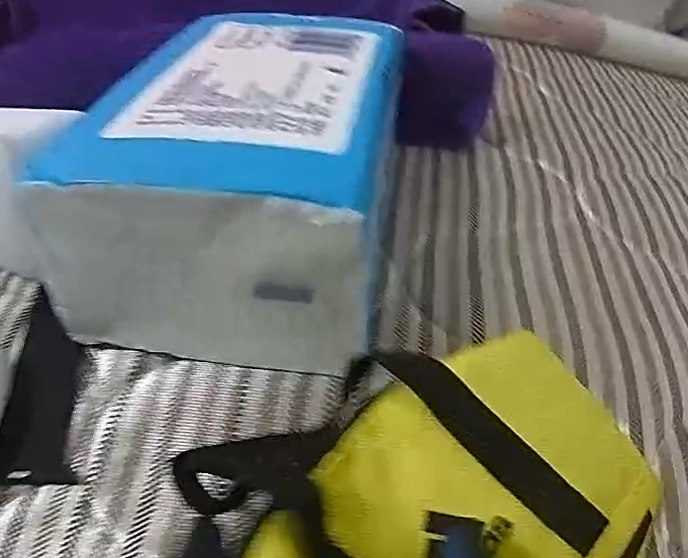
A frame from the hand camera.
> Please verify whether the lens is less than 7 centimeters from the surface at (119, 112). Answer yes or no.
no
> Which lies at a shorter distance from the camera: the surface at (194, 153) or the surface at (305, 27)?
surface at (194, 153)
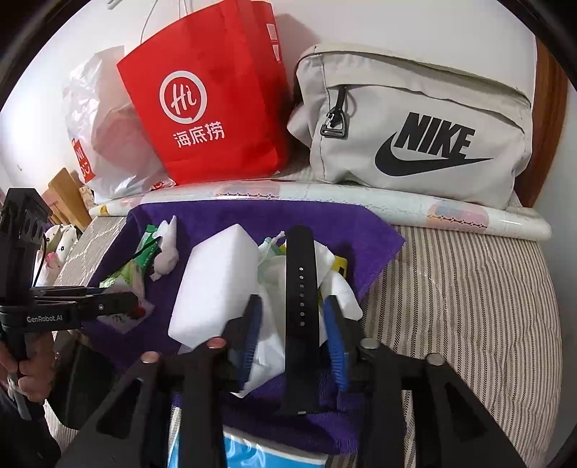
> Please verify whether the lens is less than 9.1 centimeters from the surface at (278, 315). Answer yes or no.
no
> Which lies at a shorter distance from the camera: the surface at (384, 136) or the surface at (386, 340)?
surface at (386, 340)
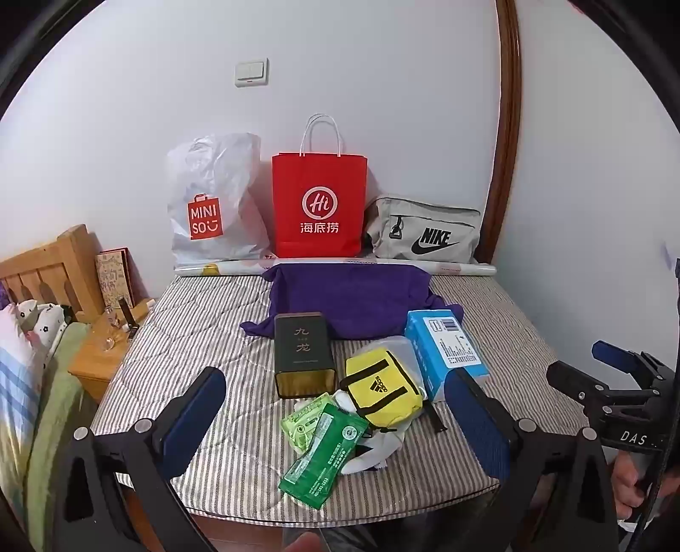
> Please verify whether the lens is less than 100 centimeters from the surface at (371, 240). Answer yes or no.
yes
> Which lies at a shorter distance from the camera: the surface at (268, 201) or the surface at (311, 388)?
surface at (311, 388)
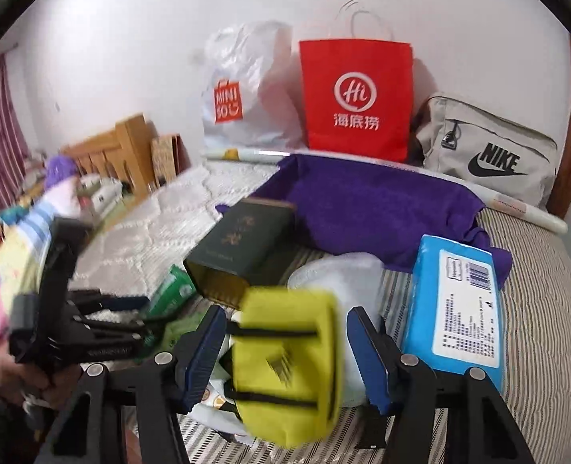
> Please verify whether the lens is less than 33 centimeters from the surface at (412, 306). Answer yes or no.
yes
> Which lies at a shorter distance from the camera: the surface at (397, 145) or the surface at (119, 258)?
surface at (119, 258)
